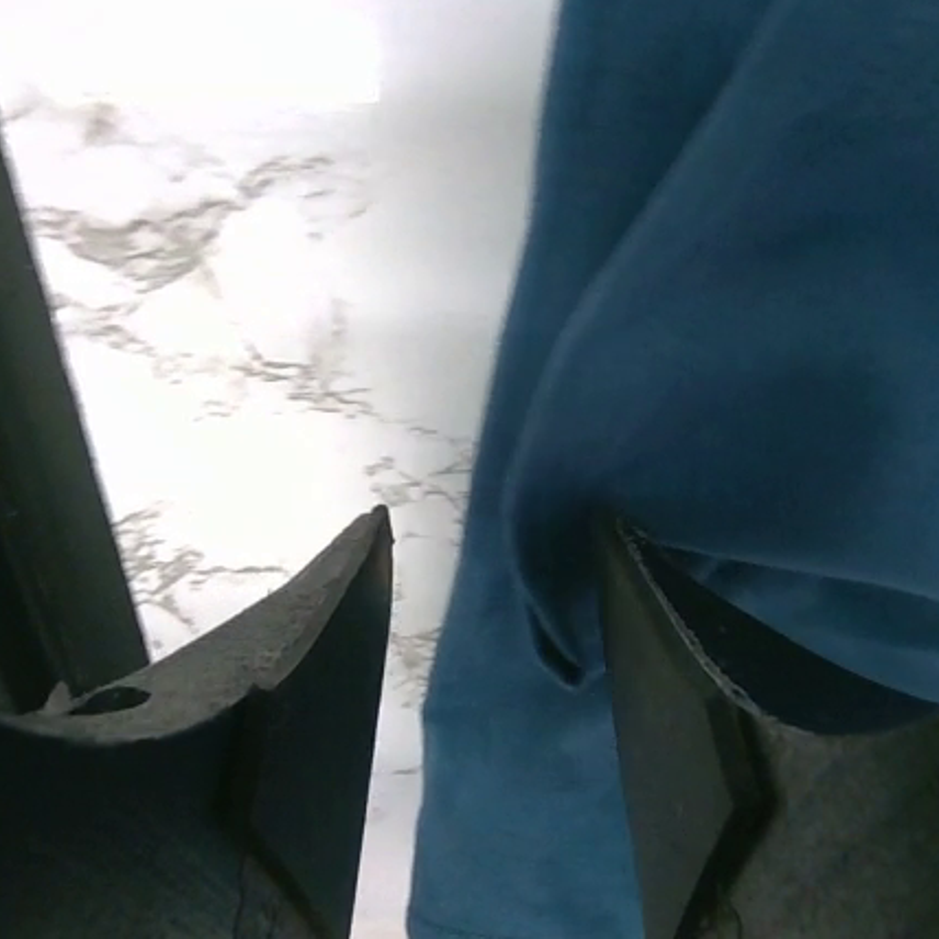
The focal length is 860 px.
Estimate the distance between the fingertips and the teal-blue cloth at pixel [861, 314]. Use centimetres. 7.1 centimeters
